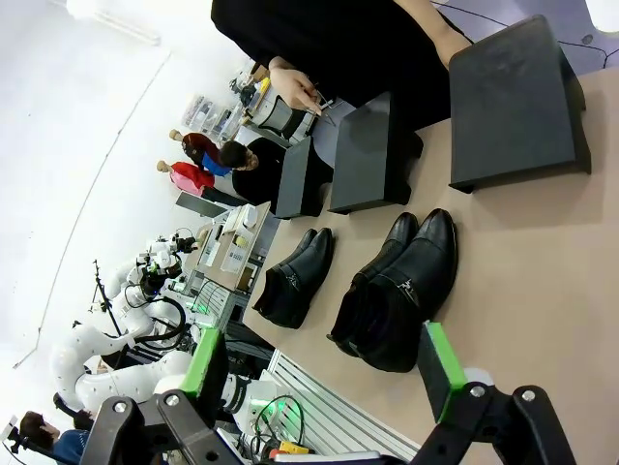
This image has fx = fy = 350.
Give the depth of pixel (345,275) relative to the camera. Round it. 0.78 meters
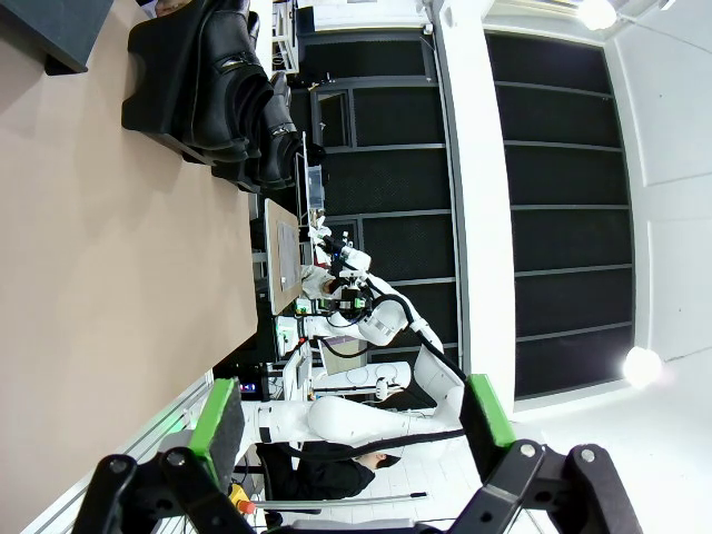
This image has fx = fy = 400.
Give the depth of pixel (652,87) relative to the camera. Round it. 3.67 meters
